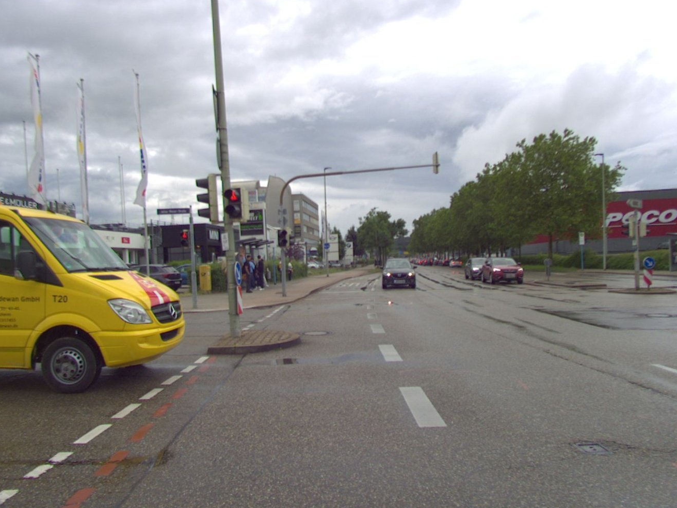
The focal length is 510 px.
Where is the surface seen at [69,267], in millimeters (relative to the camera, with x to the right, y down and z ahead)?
(-3281, 164, 6171)

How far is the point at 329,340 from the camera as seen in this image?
911cm

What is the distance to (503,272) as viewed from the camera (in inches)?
1192

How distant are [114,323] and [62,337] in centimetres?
64

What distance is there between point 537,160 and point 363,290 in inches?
1380

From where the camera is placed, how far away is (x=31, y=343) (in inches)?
234

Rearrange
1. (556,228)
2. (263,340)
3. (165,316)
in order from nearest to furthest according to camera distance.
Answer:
(165,316), (263,340), (556,228)

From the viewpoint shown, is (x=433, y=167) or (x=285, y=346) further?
(x=433, y=167)

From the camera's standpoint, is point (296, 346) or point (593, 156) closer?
point (296, 346)

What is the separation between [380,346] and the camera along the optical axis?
8.38 metres

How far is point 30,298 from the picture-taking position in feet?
19.5

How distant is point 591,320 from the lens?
1091cm

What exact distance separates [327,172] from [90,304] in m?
17.5

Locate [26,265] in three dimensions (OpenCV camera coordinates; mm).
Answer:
(-3652, 135, 5914)

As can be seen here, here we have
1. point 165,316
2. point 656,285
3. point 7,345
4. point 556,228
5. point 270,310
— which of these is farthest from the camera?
point 556,228

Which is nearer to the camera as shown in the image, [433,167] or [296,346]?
[296,346]

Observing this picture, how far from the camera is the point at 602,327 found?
32.9 ft

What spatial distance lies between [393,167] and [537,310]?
10962 millimetres

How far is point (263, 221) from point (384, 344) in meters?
35.3

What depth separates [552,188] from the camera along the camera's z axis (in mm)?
51219

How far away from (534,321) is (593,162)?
2121 inches

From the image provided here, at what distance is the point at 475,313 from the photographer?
1331 centimetres

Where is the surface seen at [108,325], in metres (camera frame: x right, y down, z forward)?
(-2.73, 0.83, 5.99)
